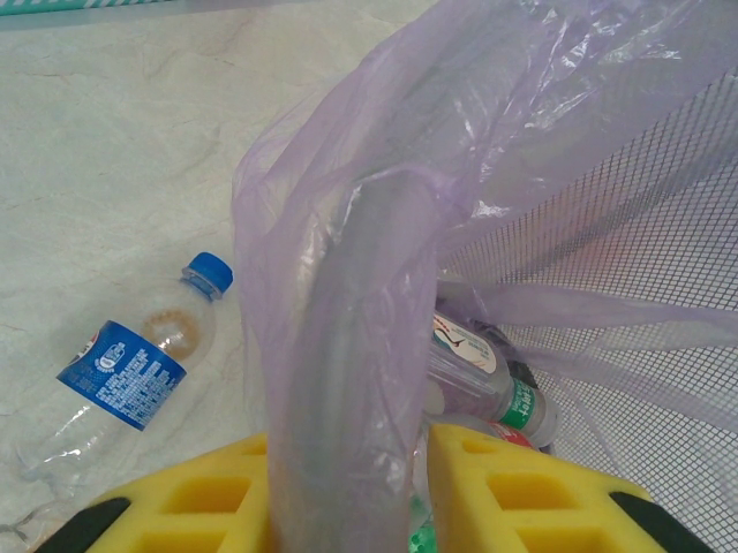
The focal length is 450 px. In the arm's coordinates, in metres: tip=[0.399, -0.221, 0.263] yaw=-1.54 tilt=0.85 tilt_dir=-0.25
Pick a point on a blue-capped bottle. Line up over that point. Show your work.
Blue-capped bottle: at (117, 383)
Going straight down, the gripper lands at: (259, 446)
Error right in the picture ≈ -0.083 m
Error up in the picture ≈ 0.033 m
Picture right, in the arm's axes = (cos(yaw), sin(yaw)) = (cos(-1.54), sin(-1.54)) = (0.031, -1.000)
Picture up, in the arm's axes = (-sin(yaw), cos(yaw)) = (1.000, 0.031)
Move = error right · picture right + error up · picture up = -0.083 · (0.031, -1.000) + 0.033 · (1.000, 0.031) = (0.030, 0.084) m
Target = tip + move = (0.399, -0.221) + (0.030, 0.084) = (0.429, -0.137) m
Distance to move = √(0.030² + 0.084²) = 0.089 m
Already lined up (within 0.02 m)? 0.089 ≥ 0.02, so no
